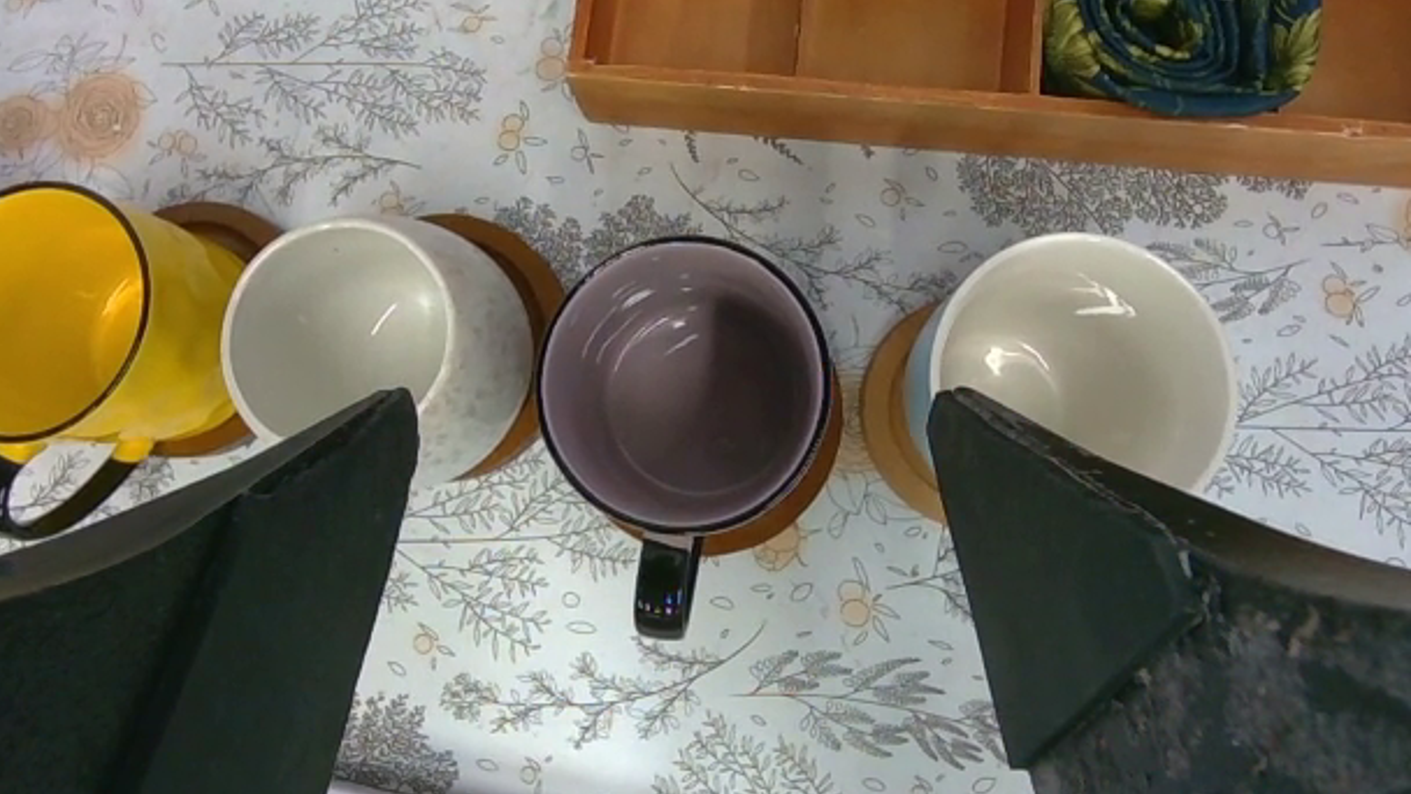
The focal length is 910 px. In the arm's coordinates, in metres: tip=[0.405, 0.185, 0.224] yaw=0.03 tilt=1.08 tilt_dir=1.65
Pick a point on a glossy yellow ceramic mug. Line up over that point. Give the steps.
Glossy yellow ceramic mug: pixel (73, 305)
Going straight down, the gripper lands at: (736, 454)
Error right in the picture ≈ -0.260 m
Error up in the picture ≈ 0.058 m
Picture right, in the arm's axes = (cos(yaw), sin(yaw)) = (cos(0.03), sin(0.03)) = (1.000, 0.030)
Picture up, in the arm's axes = (-sin(yaw), cos(yaw)) = (-0.030, 1.000)
Move = error right · picture right + error up · picture up = -0.260 · (1.000, 0.030) + 0.058 · (-0.030, 1.000) = (-0.262, 0.050) m
Target = tip + move = (0.405, 0.185) + (-0.262, 0.050) = (0.143, 0.235) m
Distance to move = √((-0.262)² + 0.050²) = 0.267 m
Lined up already (within 0.02 m)? 0.267 ≥ 0.02, so no
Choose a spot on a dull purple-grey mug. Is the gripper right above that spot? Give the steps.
Dull purple-grey mug: pixel (685, 374)
Going straight down, the gripper lands at: (736, 454)
Error right in the picture ≈ -0.020 m
Error up in the picture ≈ 0.031 m
Picture right, in the arm's axes = (cos(yaw), sin(yaw)) = (cos(0.03), sin(0.03)) = (1.000, 0.030)
Picture up, in the arm's axes = (-sin(yaw), cos(yaw)) = (-0.030, 1.000)
Move = error right · picture right + error up · picture up = -0.020 · (1.000, 0.030) + 0.031 · (-0.030, 1.000) = (-0.021, 0.030) m
Target = tip + move = (0.405, 0.185) + (-0.021, 0.030) = (0.384, 0.215) m
Distance to move = √((-0.021)² + 0.030²) = 0.037 m
Lined up (within 0.02 m)? 0.037 ≥ 0.02, so no
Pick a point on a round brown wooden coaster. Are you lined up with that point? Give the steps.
Round brown wooden coaster: pixel (892, 449)
Going straight down, the gripper lands at: (736, 454)
Error right in the picture ≈ 0.059 m
Error up in the picture ≈ 0.001 m
Picture right, in the arm's axes = (cos(yaw), sin(yaw)) = (cos(0.03), sin(0.03)) = (1.000, 0.030)
Picture up, in the arm's axes = (-sin(yaw), cos(yaw)) = (-0.030, 1.000)
Move = error right · picture right + error up · picture up = 0.059 · (1.000, 0.030) + 0.001 · (-0.030, 1.000) = (0.059, 0.003) m
Target = tip + move = (0.405, 0.185) + (0.059, 0.003) = (0.464, 0.188) m
Distance to move = √(0.059² + 0.003²) = 0.059 m
Lined up (within 0.02 m)? 0.059 ≥ 0.02, so no
